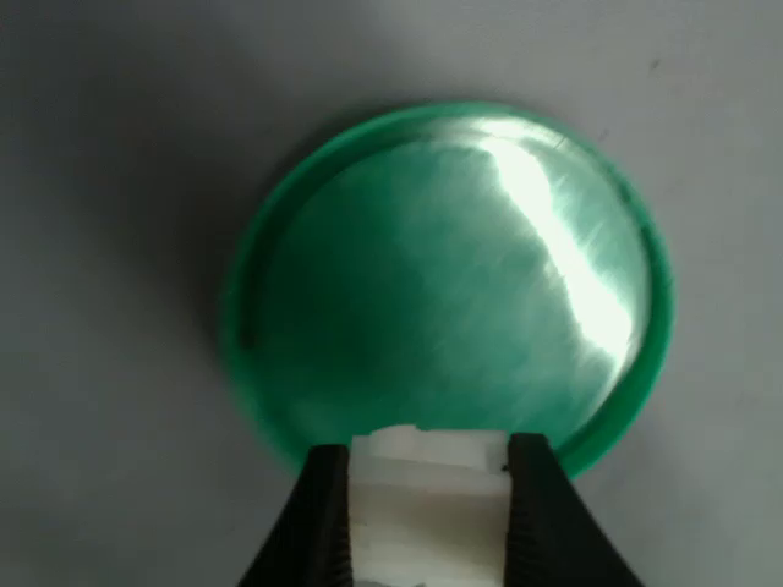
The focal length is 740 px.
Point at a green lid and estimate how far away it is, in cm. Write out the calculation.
Location: (453, 281)
Endpoints: (229, 273), (672, 297)
Span in the image = sqrt((672 - 229)^2 + (297 - 273)^2) = 444 px
Real span ≈ 8.6 cm
Depth = focal length * real span / span in the image = 740 * 8.6 / 444 = 14.3 cm
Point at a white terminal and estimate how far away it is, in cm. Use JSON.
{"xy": [427, 495], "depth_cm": 10.6}
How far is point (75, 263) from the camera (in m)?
0.143
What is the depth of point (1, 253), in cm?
14.2
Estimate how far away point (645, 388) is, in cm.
15.3
